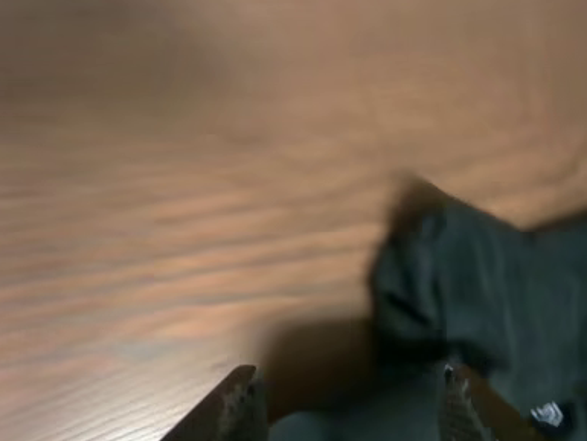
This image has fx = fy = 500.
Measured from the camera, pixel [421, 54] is 32.7 cm away.
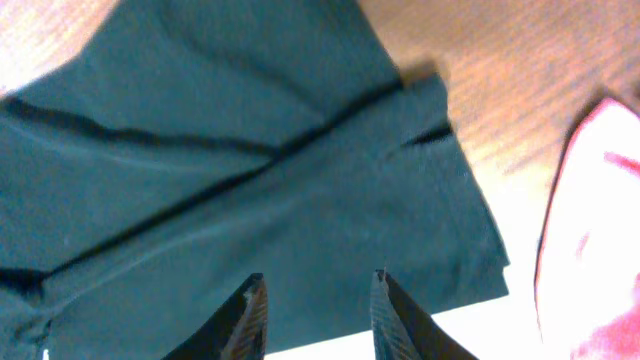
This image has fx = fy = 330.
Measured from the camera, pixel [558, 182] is 18.9 cm away.
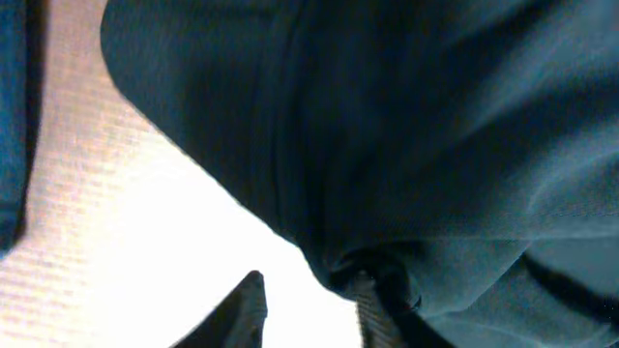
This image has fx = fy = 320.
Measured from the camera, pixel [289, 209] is 12.3 cm away.
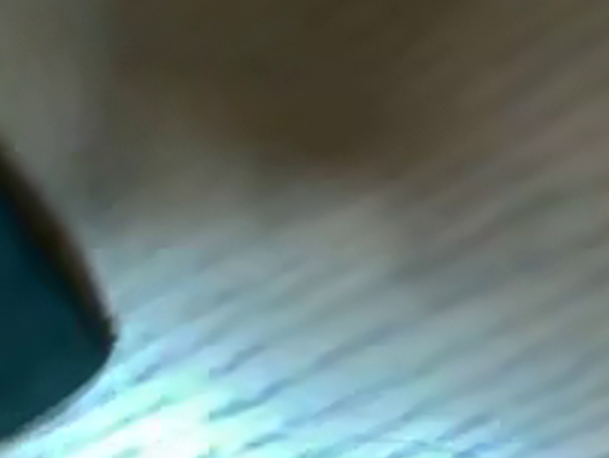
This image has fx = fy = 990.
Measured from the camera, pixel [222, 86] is 12.8 cm away.
